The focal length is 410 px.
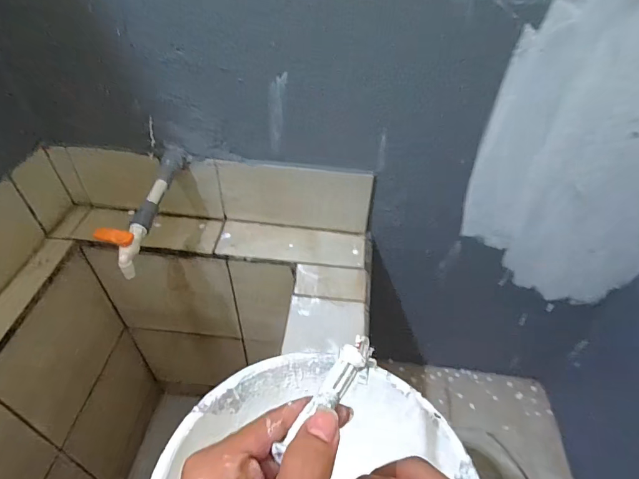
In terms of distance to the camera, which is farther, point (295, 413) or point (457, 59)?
point (457, 59)

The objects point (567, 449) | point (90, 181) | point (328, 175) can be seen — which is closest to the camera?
point (328, 175)

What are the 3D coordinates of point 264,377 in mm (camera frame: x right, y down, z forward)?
(-57, 145, 428)

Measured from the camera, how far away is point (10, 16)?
693mm

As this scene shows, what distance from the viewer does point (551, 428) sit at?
44.47 inches

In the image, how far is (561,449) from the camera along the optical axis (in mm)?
1096

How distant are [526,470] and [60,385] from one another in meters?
1.155

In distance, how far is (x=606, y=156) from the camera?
2.295 feet

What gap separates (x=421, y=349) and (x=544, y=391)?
0.371 meters

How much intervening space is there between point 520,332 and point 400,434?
0.922m

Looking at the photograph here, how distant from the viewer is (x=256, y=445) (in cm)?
19.4

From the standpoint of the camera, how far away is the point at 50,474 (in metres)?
0.820

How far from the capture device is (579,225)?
2.680 feet

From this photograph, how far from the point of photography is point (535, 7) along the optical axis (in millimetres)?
555

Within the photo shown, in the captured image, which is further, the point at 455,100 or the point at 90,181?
the point at 90,181

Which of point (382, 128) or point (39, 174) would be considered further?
point (39, 174)

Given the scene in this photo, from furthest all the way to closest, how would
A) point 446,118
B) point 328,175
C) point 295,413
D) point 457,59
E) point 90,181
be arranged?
1. point 90,181
2. point 328,175
3. point 446,118
4. point 457,59
5. point 295,413

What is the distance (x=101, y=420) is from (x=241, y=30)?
35.81 inches

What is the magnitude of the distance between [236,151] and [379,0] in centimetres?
36.2

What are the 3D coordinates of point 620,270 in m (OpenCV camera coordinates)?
(0.649, 0.067, 0.876)

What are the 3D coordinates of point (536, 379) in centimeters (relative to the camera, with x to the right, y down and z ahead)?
(63.9, 41.2, 119.4)

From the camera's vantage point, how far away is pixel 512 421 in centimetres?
115.5

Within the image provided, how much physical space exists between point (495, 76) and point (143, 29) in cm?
56.8
